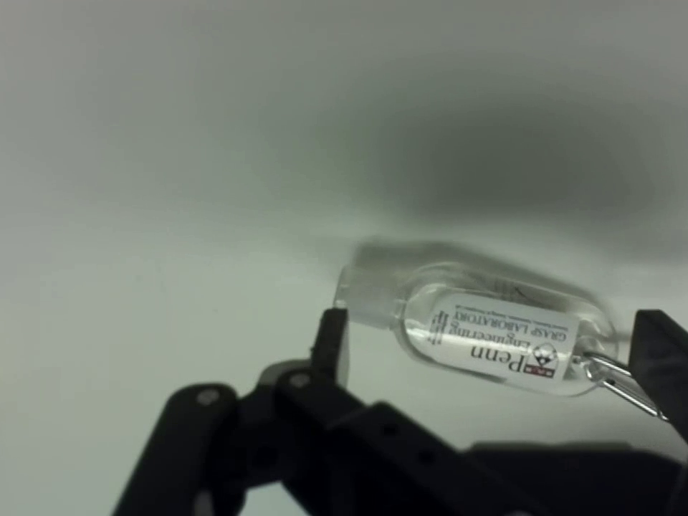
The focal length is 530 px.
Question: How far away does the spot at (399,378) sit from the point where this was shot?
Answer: Approx. 218 millimeters.

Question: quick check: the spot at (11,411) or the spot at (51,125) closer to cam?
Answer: The spot at (51,125).

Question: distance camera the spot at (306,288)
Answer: Approx. 213 millimeters.

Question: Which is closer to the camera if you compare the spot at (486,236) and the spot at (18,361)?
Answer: The spot at (486,236).

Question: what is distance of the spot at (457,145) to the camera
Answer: Approx. 176 millimeters.

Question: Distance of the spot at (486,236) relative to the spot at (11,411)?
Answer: Approx. 263 millimeters.

